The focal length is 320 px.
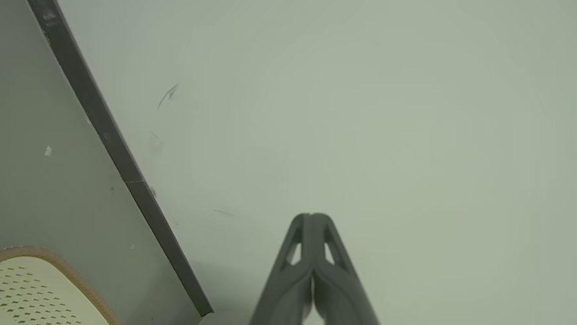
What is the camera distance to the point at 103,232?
61.1 centimetres

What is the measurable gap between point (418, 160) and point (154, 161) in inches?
19.62

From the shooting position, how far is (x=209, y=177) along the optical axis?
2.113ft

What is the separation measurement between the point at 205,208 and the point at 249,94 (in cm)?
27.4

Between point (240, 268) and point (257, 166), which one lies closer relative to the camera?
point (257, 166)

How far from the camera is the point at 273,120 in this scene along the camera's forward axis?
56.3 centimetres

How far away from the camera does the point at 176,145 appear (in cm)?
61.9

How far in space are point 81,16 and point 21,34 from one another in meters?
0.09

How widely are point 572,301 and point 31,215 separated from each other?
1.03 m

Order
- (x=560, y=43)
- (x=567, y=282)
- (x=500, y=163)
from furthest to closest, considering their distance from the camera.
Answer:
(x=567, y=282)
(x=500, y=163)
(x=560, y=43)

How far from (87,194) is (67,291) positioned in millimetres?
250

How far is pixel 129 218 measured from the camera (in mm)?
680

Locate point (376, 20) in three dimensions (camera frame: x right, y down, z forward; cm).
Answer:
(12.6, -20.3, 45.9)

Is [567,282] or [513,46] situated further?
[567,282]

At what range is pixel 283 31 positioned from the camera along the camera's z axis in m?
0.49

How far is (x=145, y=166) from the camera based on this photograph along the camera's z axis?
65.6cm

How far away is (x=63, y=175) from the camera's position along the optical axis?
1.799 feet

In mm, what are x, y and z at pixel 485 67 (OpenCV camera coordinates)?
(290, -141, 453)

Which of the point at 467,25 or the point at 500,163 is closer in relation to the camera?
the point at 467,25

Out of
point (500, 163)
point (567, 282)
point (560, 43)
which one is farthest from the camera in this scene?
point (567, 282)

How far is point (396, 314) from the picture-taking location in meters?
0.75

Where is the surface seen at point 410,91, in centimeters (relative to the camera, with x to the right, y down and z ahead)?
(19.2, -11.2, 49.7)

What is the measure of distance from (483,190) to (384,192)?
0.17 m
